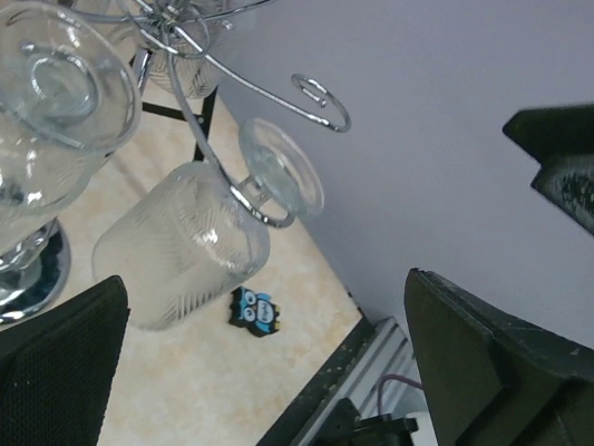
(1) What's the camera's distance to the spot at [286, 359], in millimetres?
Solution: 639 millimetres.
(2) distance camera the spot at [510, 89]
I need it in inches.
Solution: 25.2 inches.
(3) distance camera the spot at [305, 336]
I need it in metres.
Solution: 0.684 metres.
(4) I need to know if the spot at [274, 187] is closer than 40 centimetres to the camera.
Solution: Yes.
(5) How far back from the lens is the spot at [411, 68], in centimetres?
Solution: 69.3 centimetres.
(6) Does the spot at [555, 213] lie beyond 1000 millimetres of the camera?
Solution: No.
